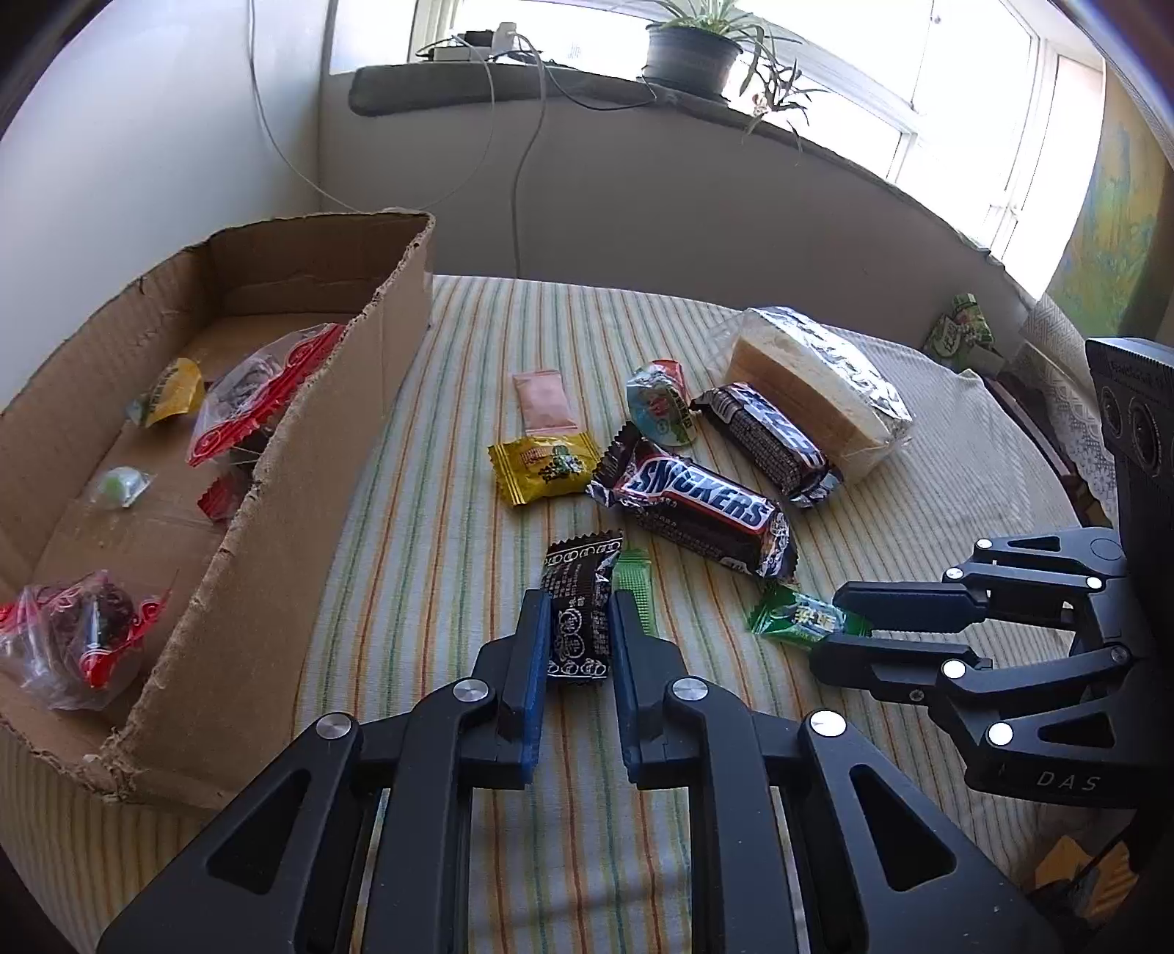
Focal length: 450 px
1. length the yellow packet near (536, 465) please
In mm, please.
Somewhere around 41 millimeters.
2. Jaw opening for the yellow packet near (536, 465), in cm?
Probably around 2.3 centimeters.
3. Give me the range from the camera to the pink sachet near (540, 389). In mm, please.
That's 198 millimeters.
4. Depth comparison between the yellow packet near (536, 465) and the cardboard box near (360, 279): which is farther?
Probably the cardboard box.
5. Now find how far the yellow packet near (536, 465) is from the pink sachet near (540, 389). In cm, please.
I get 5.2 centimeters.
